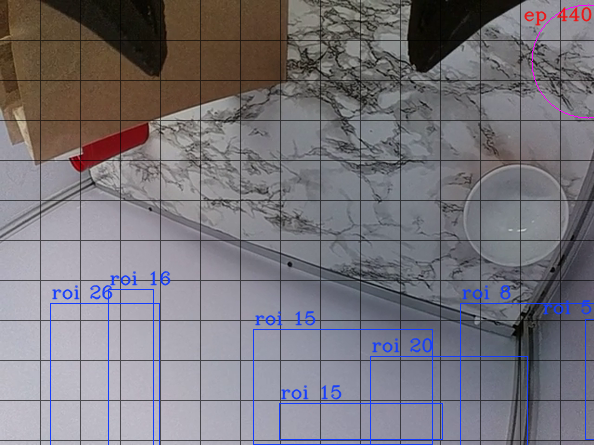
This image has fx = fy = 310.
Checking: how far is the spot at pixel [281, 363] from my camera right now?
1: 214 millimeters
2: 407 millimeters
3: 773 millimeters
2
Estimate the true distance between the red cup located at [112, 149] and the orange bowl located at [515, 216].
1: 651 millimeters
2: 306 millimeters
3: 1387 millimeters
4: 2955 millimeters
1
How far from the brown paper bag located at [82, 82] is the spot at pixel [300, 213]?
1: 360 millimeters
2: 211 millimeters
1
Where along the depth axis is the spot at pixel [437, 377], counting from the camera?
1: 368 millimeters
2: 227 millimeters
1
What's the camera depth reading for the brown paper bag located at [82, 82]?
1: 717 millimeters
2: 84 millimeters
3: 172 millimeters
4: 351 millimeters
3
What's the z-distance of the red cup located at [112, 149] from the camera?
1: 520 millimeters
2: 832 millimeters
1
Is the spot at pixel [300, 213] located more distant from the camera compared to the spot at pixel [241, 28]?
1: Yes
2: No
1
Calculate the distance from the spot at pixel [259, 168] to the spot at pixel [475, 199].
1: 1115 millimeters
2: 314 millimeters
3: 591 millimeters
2
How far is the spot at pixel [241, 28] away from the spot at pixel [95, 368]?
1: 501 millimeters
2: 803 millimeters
1
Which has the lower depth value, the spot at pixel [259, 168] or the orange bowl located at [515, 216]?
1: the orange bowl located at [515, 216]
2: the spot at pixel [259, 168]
1
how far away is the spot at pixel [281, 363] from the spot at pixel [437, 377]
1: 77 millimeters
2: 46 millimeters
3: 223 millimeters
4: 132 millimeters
3
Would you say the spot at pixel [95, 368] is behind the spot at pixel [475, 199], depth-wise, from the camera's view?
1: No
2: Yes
2
